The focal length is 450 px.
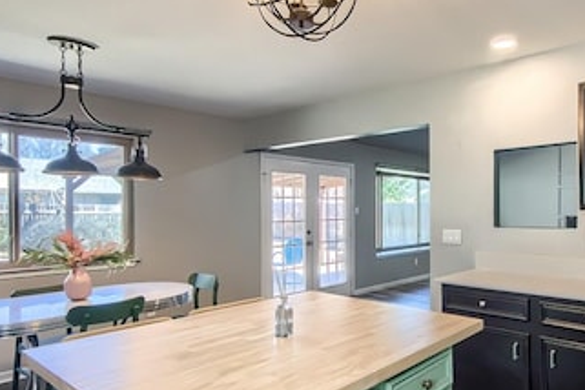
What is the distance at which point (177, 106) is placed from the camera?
5.24 m

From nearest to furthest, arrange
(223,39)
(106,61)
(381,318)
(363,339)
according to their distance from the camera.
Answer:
(363,339)
(381,318)
(223,39)
(106,61)

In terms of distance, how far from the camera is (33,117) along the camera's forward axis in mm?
4393

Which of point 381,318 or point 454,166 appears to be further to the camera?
point 454,166

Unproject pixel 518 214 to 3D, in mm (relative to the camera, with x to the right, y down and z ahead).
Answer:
(1742, 150, 3153)

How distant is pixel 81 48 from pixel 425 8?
235 centimetres

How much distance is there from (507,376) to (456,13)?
220cm

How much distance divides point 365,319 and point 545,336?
1.32 m

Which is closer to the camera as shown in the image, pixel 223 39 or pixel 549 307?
pixel 549 307

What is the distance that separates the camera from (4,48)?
11.8ft

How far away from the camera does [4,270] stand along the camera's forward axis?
436cm

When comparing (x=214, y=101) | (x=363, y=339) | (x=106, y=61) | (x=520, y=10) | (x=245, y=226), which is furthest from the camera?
(x=245, y=226)

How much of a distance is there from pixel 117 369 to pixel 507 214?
281 cm

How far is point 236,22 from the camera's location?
286cm

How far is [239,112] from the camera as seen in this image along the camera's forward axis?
5.42 m

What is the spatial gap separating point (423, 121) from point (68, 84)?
9.40 ft

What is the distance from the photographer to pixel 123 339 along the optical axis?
1765 mm

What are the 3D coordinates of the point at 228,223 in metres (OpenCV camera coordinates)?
(-0.67, 0.35, 5.71)

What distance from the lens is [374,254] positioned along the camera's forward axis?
23.9 feet

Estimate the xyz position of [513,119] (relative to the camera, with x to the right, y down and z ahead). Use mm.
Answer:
(1663, -564, 3103)

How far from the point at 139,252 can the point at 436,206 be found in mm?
3055

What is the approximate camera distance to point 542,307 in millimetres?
2381
